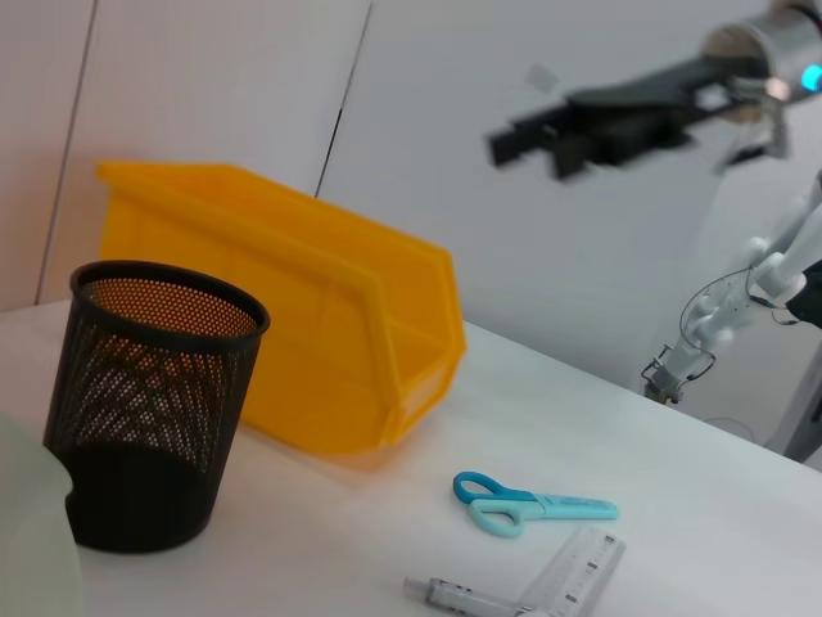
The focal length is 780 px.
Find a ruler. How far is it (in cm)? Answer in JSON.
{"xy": [578, 571], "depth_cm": 41.9}
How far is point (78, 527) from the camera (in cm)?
32.2
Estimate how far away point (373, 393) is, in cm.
42.1
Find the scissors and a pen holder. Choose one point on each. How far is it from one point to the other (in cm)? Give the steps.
Scissors: pixel (527, 505), depth ≈ 46.6 cm
Pen holder: pixel (148, 400), depth ≈ 31.0 cm
Gap in the image plane ≈ 19.2 cm
Depth gap = 46.6 - 31.0 = 15.6 cm
Total distance = √(gap in the image plane² + depth gap²) = √(19.2² + 15.6²) = 24.7 cm
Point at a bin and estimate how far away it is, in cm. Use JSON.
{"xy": [310, 323], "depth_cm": 42.6}
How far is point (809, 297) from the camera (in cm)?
179.2
